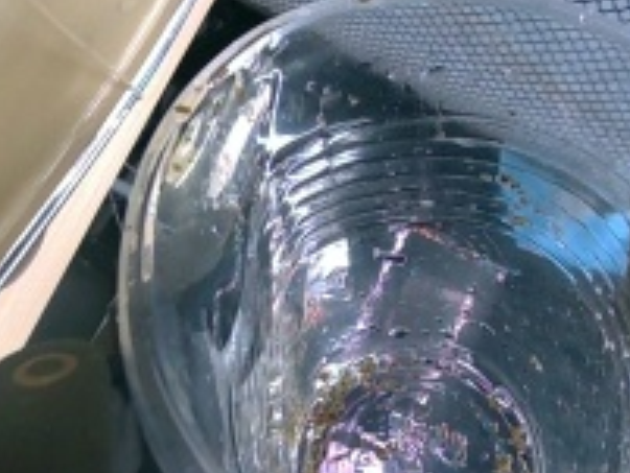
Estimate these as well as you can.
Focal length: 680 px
1. please estimate depth for the point at (51, 17)
Use a full sentence.
The distance between the lens and the point at (51, 17) is 0.118 metres.
2. Tell me the distance from the viewpoint to the point at (73, 468). Use a full sentence.
In camera coordinates, the point at (73, 468) has a depth of 0.061 metres.
3. Guess how far the point at (1, 255) is from the lens. Use a full sentence.
The camera is separated from the point at (1, 255) by 0.111 metres.
4. For this image, determine the depth of the point at (76, 364). Use a full sentence.
The camera is separated from the point at (76, 364) by 0.073 metres.
5. How much distance separates the camera from the point at (14, 142)? Use a full sentence.
The point at (14, 142) appears at a camera distance of 0.115 metres.
6. Find the distance between the point at (114, 48) and the camera. Use a full sentence.
The point at (114, 48) appears at a camera distance of 0.122 metres.
7. From this vantage point, how far off is the point at (42, 383)? Use a full sentence.
The depth of the point at (42, 383) is 0.071 metres.
